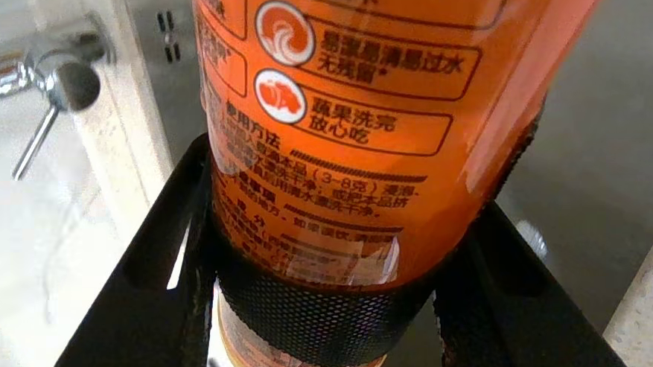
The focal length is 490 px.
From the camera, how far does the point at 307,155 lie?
0.192 feet

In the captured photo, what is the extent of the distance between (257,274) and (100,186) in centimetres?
55.6

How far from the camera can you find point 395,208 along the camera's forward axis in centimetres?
6.4

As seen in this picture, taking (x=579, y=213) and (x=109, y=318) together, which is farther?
(x=579, y=213)

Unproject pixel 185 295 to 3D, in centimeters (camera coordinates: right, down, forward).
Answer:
(-2.1, 1.7, 7.0)

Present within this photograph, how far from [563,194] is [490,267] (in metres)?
0.371

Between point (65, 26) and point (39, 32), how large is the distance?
0.033 m

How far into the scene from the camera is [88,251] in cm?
60.1

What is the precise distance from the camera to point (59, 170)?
52.0 cm

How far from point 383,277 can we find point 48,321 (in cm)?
68.2

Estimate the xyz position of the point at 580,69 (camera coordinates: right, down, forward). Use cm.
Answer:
(17.8, -8.1, 35.7)

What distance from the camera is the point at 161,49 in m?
0.424

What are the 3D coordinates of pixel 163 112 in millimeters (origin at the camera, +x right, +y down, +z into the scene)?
(-161, -70, 459)

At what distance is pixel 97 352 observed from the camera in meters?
0.060

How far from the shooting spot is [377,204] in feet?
0.206

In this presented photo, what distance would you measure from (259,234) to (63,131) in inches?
20.46

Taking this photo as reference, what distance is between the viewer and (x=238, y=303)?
89 millimetres

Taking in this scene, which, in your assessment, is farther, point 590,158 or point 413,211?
point 590,158

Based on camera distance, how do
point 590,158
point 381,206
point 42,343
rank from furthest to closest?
point 42,343 → point 590,158 → point 381,206

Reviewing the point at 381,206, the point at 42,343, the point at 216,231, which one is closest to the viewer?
the point at 381,206

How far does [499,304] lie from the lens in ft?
0.244

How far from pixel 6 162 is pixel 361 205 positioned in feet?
1.763
